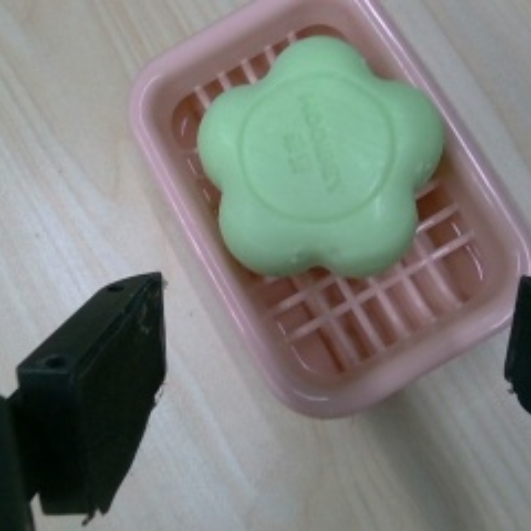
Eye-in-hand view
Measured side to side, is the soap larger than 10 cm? No.
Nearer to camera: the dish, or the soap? The soap.
